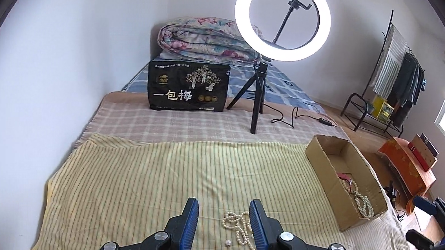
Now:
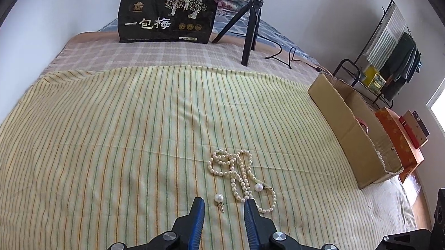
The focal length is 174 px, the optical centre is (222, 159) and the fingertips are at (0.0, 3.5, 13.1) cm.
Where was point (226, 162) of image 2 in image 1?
[234, 220]
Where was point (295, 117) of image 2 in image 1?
[289, 180]
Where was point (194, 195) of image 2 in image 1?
[213, 240]
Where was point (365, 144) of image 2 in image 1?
[344, 196]
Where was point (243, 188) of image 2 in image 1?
[243, 236]
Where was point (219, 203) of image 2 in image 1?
[228, 245]
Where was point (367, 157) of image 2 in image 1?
[345, 207]
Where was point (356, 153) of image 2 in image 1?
[338, 203]
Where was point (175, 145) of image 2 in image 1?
[201, 209]
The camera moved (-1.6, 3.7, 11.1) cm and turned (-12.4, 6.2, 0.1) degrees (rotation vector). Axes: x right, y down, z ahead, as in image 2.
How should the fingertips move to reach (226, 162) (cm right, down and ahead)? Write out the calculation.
Same point in image 1: (234, 220)
Lens distortion: too large to triangulate
Estimated depth ≈ 18.3 cm
Right of the camera = (x - centre x) * depth / focal length = (226 - 222) * 18.3 / 174 = 0.4 cm
Down from the camera = (y - centre y) * depth / focal length = (162 - 159) * 18.3 / 174 = 0.3 cm
Offset = (right, down, depth) - fingertips = (0.4, 0.3, 18.3) - (0.0, 3.5, 13.1) = (0.4, -3.2, 5.2) cm
Would closing now pinch that exact spot? no
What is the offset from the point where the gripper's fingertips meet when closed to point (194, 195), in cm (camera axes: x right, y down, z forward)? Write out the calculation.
Same point in image 1: (213, 240)
Lens distortion: small
With the camera's turn undone = (213, 240) rotated by (12.4, -6.2, -0.1) degrees = (195, 198)
Shift in y = 198 - 195 = 3 px, too small to triangulate
Estimated depth ≈ 15.6 cm
Right of the camera = (x - centre x) * depth / focal length = (194 - 222) * 15.6 / 174 = -2.5 cm
Down from the camera = (y - centre y) * depth / focal length = (195 - 159) * 15.6 / 174 = 3.2 cm
Offset = (right, down, depth) - fingertips = (-2.5, 3.2, 15.6) - (0.0, 3.5, 13.1) = (-2.5, -0.3, 2.5) cm
Would closing now pinch that exact spot? no
